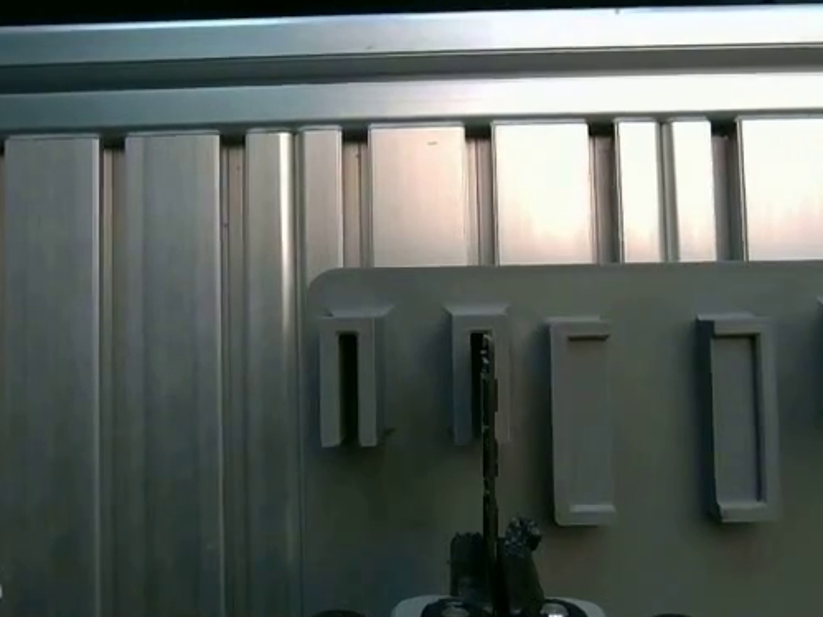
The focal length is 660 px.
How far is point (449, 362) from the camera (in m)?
0.199
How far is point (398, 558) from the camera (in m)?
0.198
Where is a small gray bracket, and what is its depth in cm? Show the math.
Location: (734, 370)
Opposite edges: (734, 315), (744, 521)
Size in the image = sqrt((744 - 734)^2 + (521 - 315)^2) = 206 px
Actual size ≈ 5.9 cm
Distance = focal length * actual size / size in the image = 660 * 5.9 / 206 = 18.9 cm
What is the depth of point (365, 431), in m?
0.177
